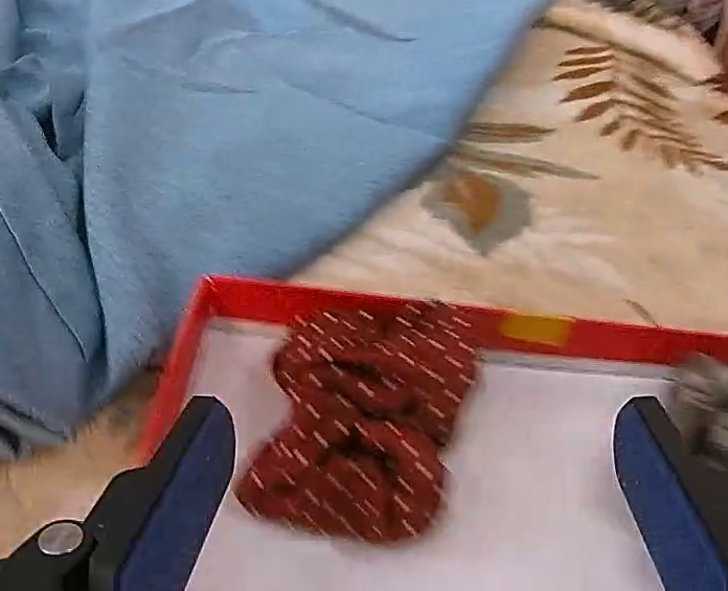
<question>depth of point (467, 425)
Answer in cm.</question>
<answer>Around 22.8 cm.</answer>
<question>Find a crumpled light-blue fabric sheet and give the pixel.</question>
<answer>(35, 165)</answer>
